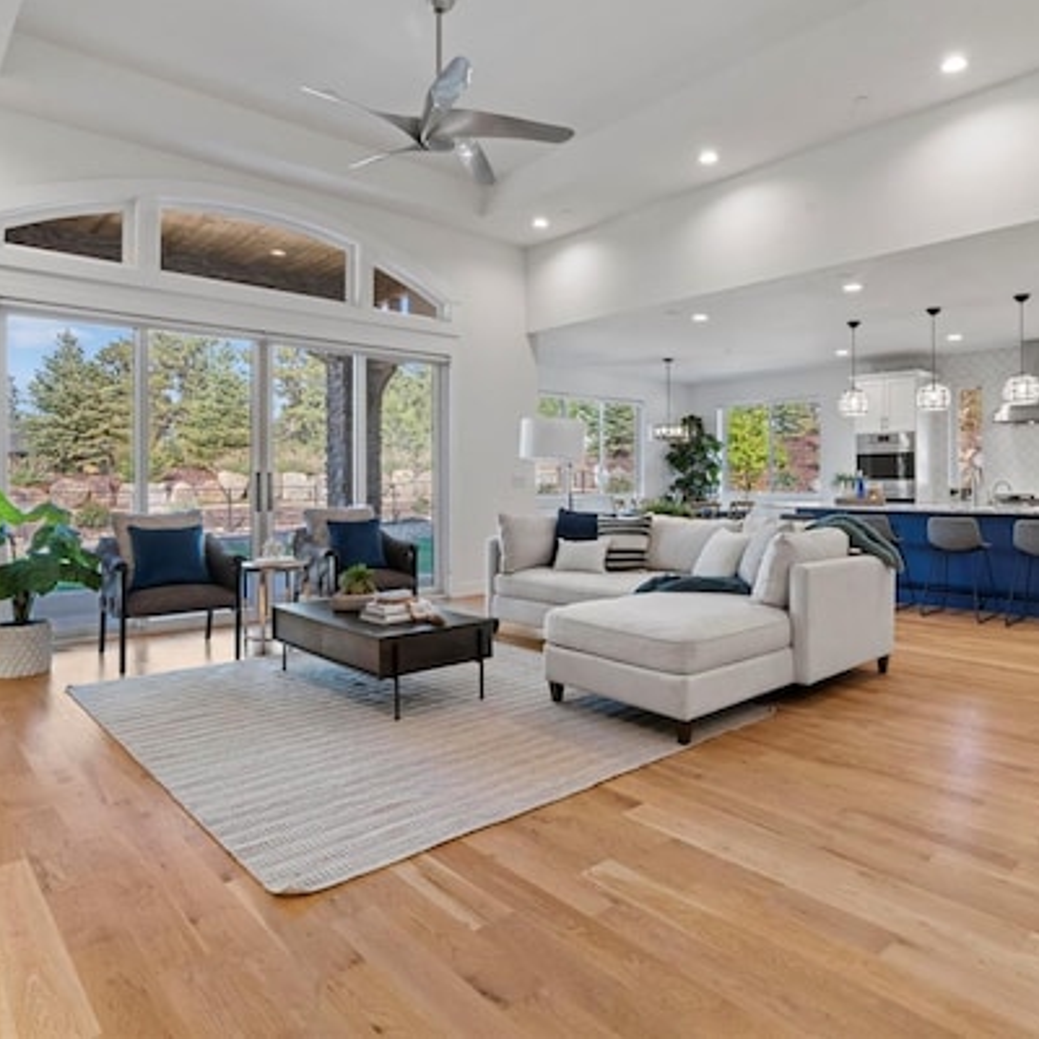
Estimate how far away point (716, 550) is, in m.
4.646
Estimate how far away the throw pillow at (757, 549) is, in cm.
434.8
